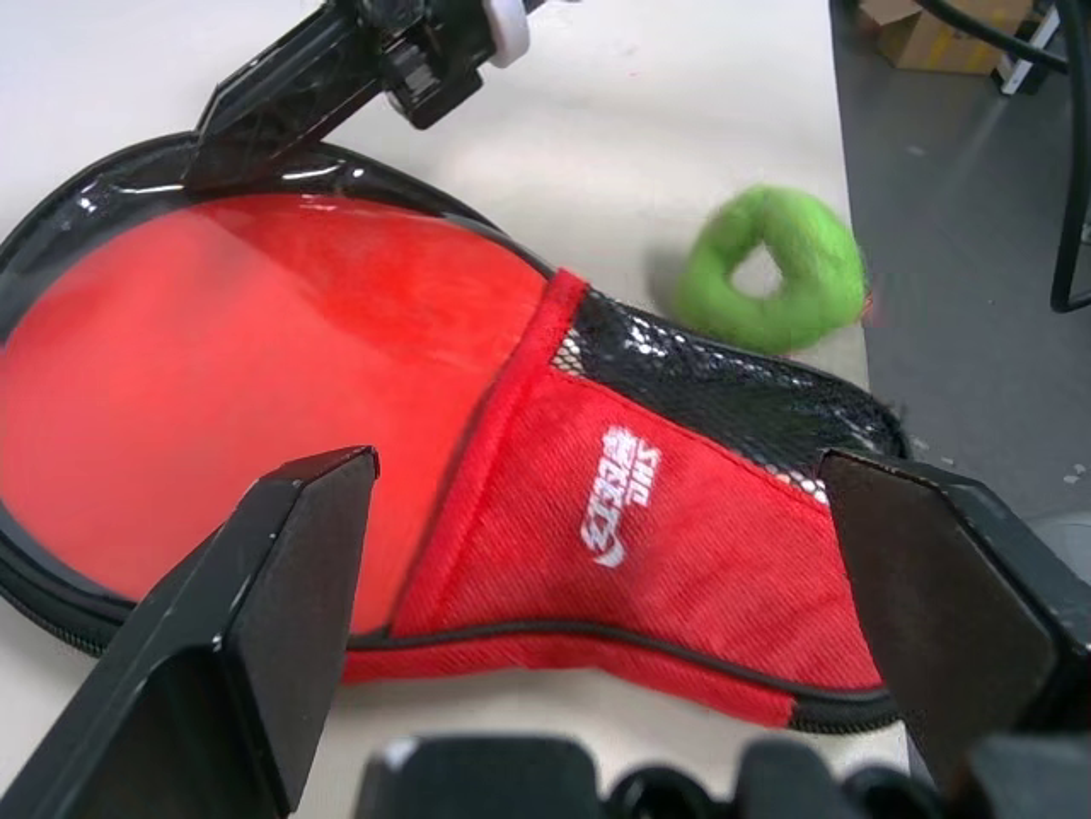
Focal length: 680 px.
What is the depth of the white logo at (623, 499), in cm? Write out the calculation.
Real size ≈ 1.4 cm
Endpoints: (592, 491), (646, 505)
Apparent size = √((646 - 592)² + (505 - 491)²) = 56 px
Distance from the camera = focal length · real size / apparent size = 680 · 1.4 / 56 = 17.0 cm
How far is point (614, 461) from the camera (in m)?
0.171
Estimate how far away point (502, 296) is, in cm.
20.9
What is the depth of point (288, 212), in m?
0.221
